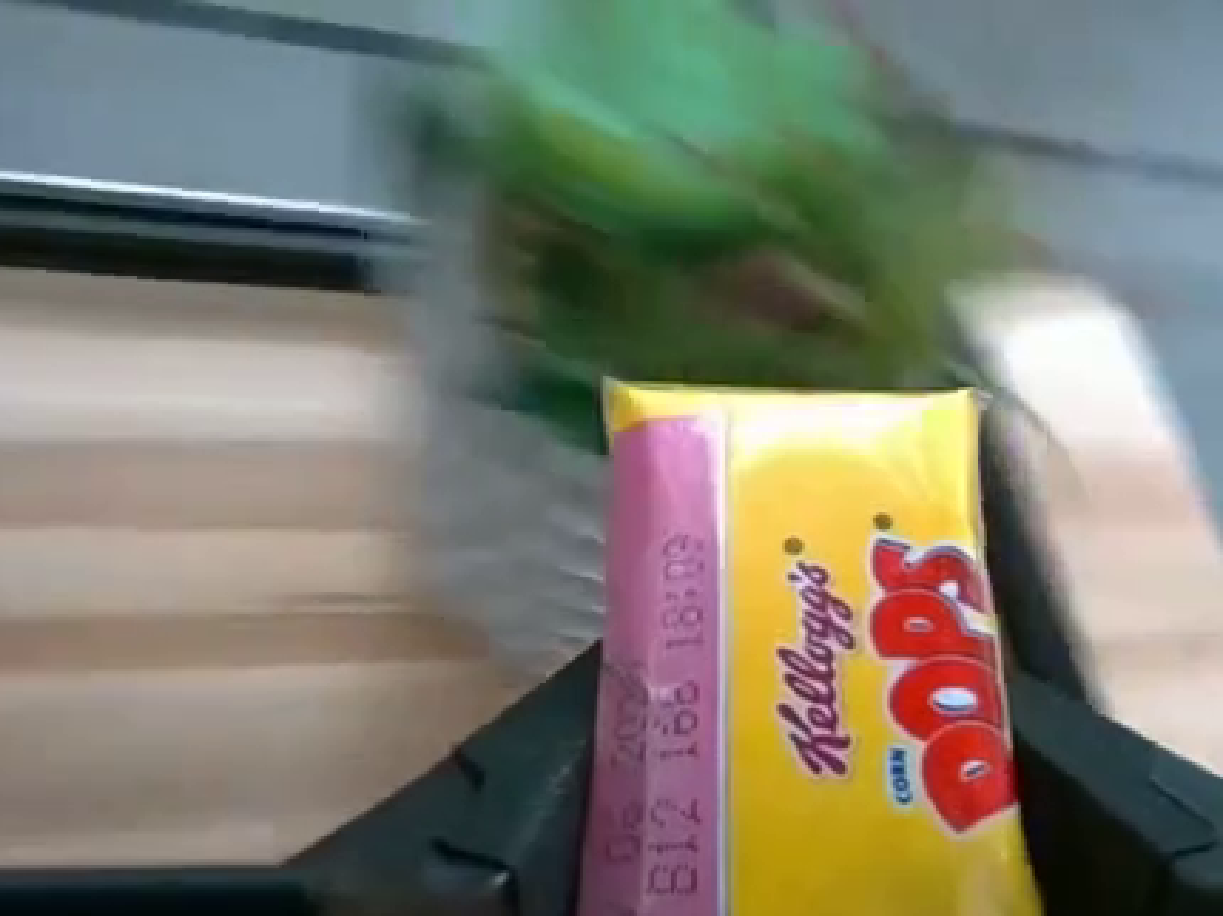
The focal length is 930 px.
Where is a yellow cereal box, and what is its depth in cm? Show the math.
Position in the image: (868, 684)
Edge pixels: (598, 702), (1008, 702)
Size in pixels = 1008 - 598 = 410 px
Real size ≈ 3.4 cm
Depth = focal length × real size / size in pixels = 930 × 3.4 / 410 = 7.7 cm
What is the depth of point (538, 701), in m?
0.08
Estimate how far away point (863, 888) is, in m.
0.07
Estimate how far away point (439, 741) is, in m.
0.28
